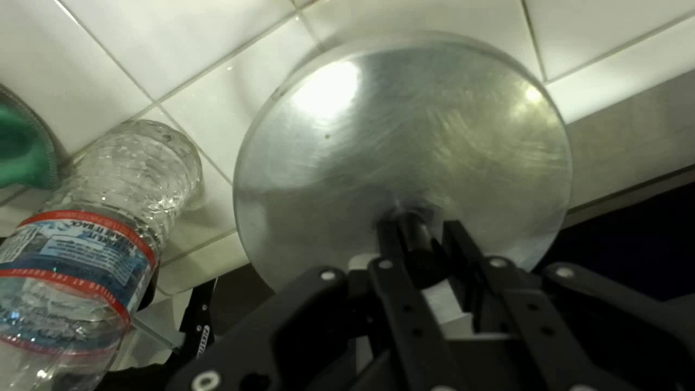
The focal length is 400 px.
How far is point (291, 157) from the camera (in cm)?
16.1
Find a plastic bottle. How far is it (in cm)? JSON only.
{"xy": [81, 261], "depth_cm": 17.8}
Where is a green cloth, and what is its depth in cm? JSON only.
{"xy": [21, 147], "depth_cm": 26.7}
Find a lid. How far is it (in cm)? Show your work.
Pixel: (402, 136)
Edges: (235, 168), (568, 141)
Span in pixels = sqrt((568 - 235)**2 + (168 - 141)**2) = 334 px
True span ~ 13.6 cm
Depth = focal length * true span / span in pixels = 400 * 13.6 / 334 = 16.3 cm
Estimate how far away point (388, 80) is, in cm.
14.6
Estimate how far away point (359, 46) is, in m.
0.147
